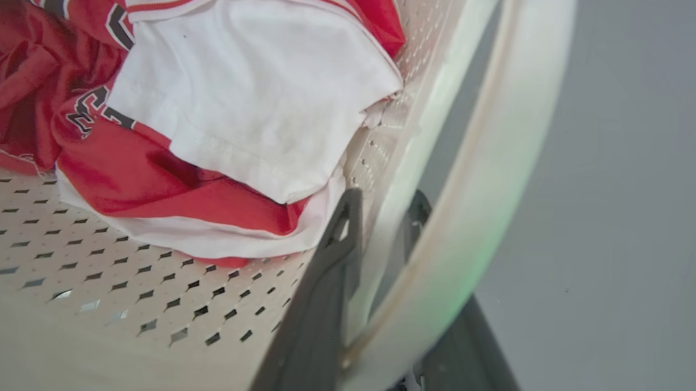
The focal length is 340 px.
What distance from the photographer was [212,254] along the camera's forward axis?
0.207 m

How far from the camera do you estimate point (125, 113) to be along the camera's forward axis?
0.638ft

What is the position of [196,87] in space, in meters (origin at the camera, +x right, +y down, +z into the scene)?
(-0.084, -0.061, 0.193)

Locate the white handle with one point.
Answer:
(510, 142)

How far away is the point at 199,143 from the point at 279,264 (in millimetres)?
83

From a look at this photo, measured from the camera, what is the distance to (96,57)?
9.14 inches

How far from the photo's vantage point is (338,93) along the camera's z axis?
202 mm

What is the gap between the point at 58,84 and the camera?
0.229 metres

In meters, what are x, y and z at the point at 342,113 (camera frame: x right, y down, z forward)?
(-0.003, -0.051, 0.208)

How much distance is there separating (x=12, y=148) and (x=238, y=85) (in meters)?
0.161

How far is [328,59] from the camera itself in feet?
0.633

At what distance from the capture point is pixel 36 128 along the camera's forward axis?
0.759 ft

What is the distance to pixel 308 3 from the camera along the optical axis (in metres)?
0.183

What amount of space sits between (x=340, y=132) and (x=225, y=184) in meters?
0.076
